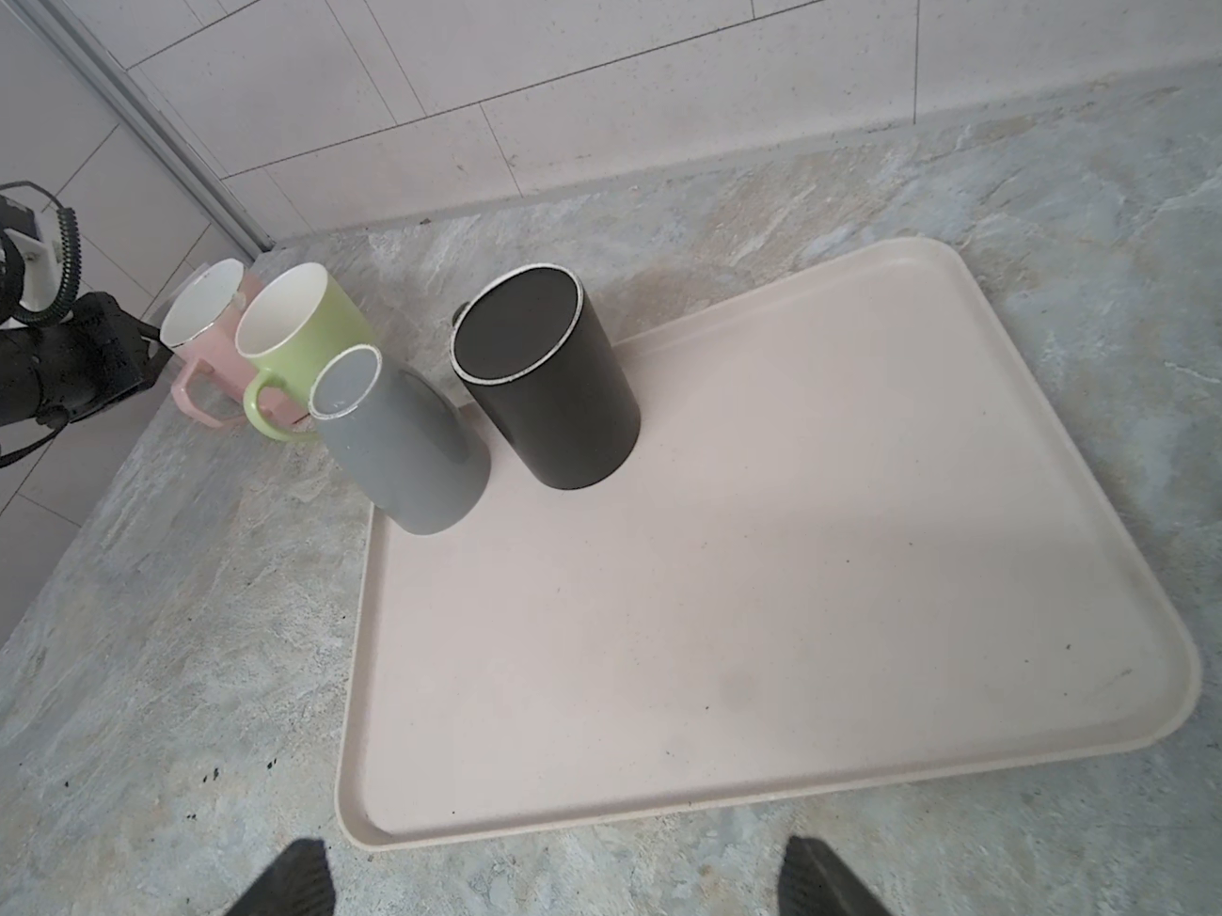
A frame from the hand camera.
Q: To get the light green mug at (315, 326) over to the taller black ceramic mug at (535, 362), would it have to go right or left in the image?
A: right
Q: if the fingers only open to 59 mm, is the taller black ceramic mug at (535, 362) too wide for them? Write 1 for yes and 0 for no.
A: 1
